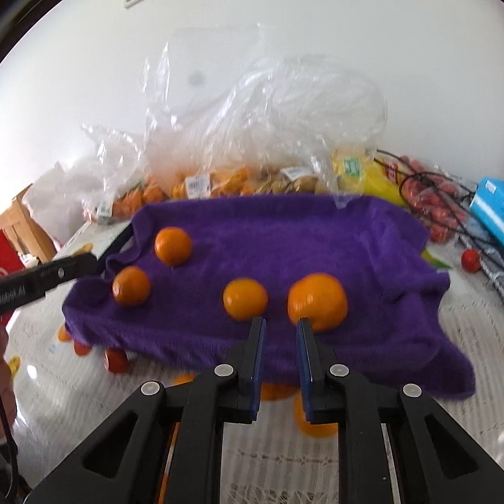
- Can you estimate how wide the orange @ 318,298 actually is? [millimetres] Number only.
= 43
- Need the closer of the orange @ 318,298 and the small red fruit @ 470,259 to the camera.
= orange
